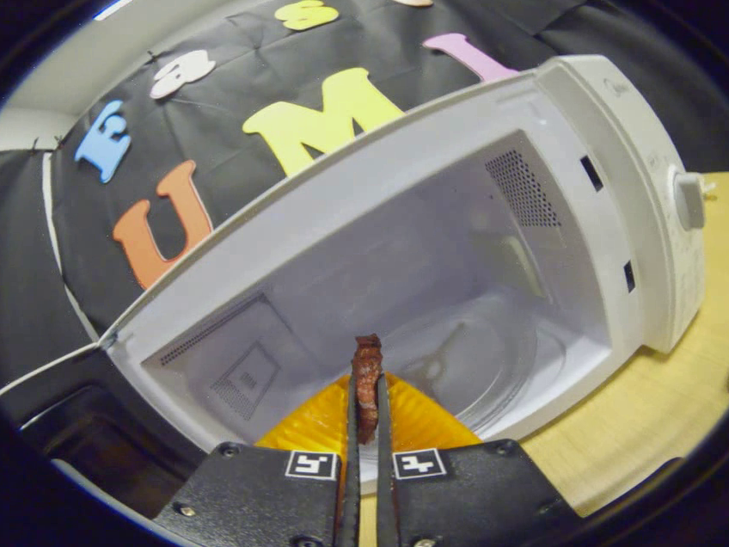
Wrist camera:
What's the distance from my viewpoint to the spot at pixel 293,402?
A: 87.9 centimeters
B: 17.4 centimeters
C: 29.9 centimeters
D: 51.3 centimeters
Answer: C
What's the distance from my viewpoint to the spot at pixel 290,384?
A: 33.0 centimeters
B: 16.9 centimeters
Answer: A
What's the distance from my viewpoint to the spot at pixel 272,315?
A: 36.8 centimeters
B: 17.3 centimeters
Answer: A
